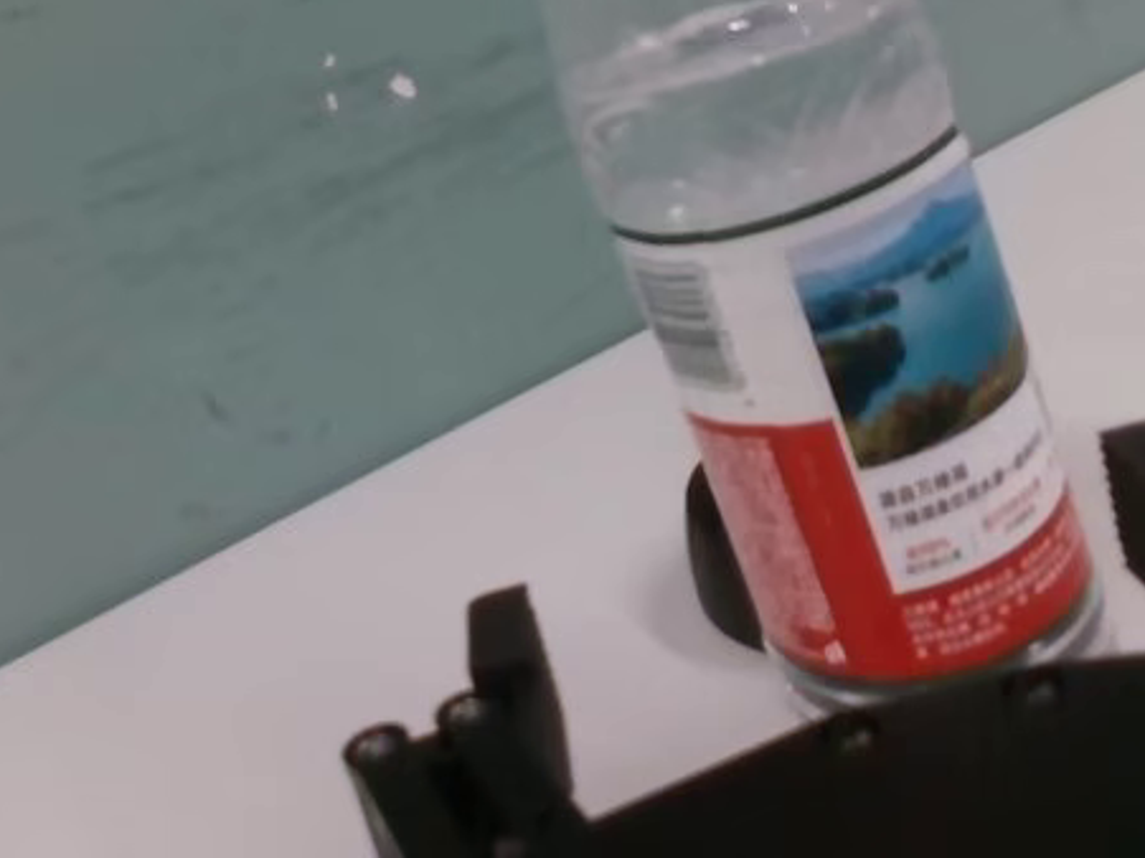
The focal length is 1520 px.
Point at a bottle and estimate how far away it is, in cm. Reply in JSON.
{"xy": [750, 72], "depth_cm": 23.9}
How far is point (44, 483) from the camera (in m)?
0.506
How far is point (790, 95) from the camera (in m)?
0.238
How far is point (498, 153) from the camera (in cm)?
55.5
